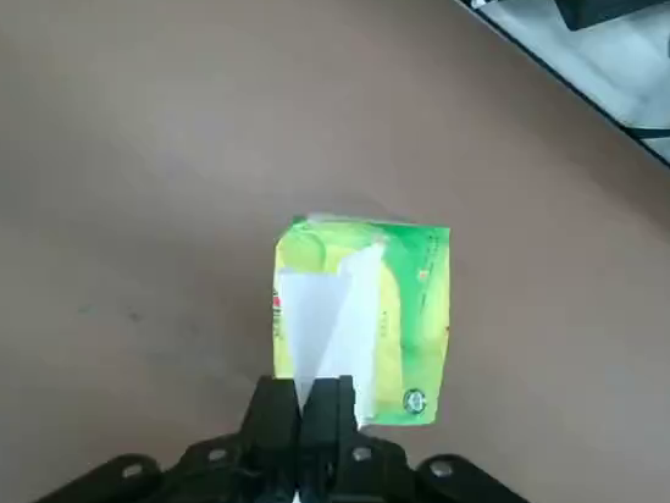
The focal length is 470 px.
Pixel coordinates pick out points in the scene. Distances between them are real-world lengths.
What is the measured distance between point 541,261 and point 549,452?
15.2 centimetres

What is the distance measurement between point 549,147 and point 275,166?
20.9 cm

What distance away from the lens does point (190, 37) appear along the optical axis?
0.33 metres

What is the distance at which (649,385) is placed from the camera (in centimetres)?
37.8

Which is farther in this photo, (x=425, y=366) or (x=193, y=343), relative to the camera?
(x=193, y=343)

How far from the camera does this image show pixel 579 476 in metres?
0.37

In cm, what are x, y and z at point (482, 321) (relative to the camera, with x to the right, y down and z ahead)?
(11.2, 5.3, 35.8)

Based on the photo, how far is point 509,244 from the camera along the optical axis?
35.8cm

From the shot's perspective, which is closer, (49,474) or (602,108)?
(49,474)

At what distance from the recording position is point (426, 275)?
0.30 m

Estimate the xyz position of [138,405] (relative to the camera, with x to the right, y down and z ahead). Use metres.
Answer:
(-0.138, 0.109, 0.330)

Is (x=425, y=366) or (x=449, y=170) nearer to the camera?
(x=425, y=366)

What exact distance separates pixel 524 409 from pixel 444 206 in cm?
17.0

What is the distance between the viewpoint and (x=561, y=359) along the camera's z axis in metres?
0.37

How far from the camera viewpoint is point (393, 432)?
35.3 cm

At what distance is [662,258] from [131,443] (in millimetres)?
429

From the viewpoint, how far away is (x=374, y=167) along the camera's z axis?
0.34 m

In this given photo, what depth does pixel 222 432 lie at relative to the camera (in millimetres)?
338

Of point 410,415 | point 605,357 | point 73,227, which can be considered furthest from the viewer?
point 605,357

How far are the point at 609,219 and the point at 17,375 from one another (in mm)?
449

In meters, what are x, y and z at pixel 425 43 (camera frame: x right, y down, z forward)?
(0.066, -0.152, 0.344)

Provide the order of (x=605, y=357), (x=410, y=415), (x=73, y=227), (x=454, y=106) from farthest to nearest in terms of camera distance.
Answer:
(x=605, y=357)
(x=454, y=106)
(x=73, y=227)
(x=410, y=415)

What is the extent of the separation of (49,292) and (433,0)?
342 millimetres
